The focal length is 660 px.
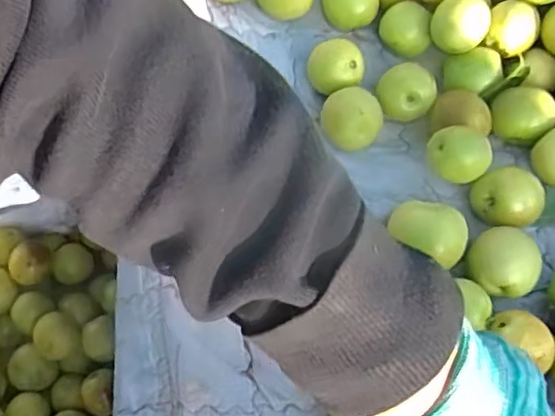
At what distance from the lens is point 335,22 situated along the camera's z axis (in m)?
0.443

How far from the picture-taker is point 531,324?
35.5cm

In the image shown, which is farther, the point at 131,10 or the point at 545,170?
the point at 545,170

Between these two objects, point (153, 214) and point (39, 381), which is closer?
point (153, 214)

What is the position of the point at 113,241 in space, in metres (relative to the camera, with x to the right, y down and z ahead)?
(-0.059, 0.012, 0.232)

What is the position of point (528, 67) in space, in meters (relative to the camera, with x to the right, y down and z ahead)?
(0.157, -0.088, 0.420)

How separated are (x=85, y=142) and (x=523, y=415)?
202 millimetres

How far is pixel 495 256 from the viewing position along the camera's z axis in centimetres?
36.6

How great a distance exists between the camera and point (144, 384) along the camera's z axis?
1.209 feet

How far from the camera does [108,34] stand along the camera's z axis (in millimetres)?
194

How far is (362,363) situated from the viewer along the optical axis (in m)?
0.227

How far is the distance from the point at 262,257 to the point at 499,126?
0.835ft

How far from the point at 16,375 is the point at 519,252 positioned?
38.1 cm

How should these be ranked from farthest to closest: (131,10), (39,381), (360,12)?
1. (39,381)
2. (360,12)
3. (131,10)

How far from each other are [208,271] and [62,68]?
0.080m

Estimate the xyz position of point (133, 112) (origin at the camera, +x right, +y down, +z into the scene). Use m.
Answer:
(-0.045, -0.030, 0.202)

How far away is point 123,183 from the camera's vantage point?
0.208 meters

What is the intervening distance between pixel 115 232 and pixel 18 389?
1.129 feet

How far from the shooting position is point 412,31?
43.0cm

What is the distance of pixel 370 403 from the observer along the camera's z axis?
0.235 metres

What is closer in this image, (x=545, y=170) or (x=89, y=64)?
(x=89, y=64)

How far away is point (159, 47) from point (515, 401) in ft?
0.643

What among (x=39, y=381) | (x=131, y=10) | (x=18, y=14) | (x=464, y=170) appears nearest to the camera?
(x=18, y=14)
